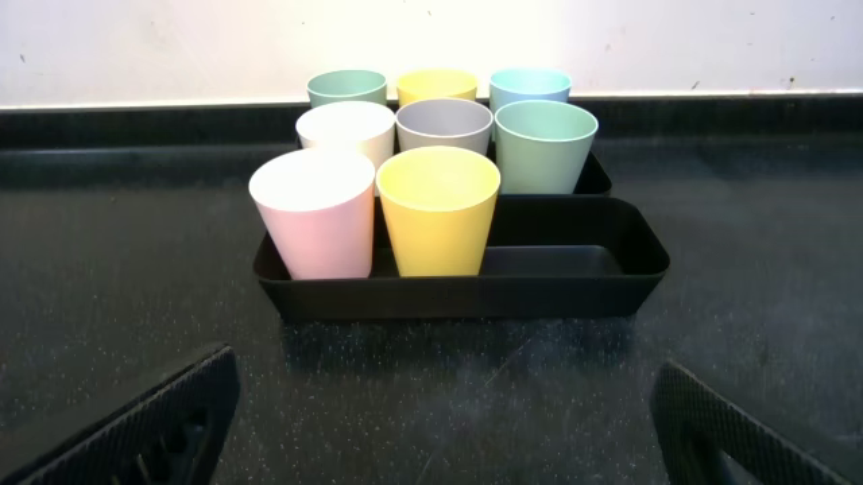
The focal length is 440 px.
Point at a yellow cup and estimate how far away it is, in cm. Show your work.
Pixel: (438, 181)
Opposite edges: (438, 146), (438, 275)
Apparent span = 275 - 146 = 129 px
True span ≈ 8.6 cm
Distance = focal length × true span / apparent span = 440 × 8.6 / 129 = 29.3 cm
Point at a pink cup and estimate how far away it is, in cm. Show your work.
Pixel: (310, 186)
Opposite edges: (312, 148), (312, 278)
Apparent span = 278 - 148 = 130 px
True span ≈ 8.6 cm
Distance = focal length × true span / apparent span = 440 × 8.6 / 130 = 29.1 cm
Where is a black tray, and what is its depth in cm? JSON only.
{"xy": [576, 256], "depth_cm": 33.6}
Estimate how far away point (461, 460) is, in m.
0.222
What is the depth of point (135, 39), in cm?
44.4
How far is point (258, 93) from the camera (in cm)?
47.8
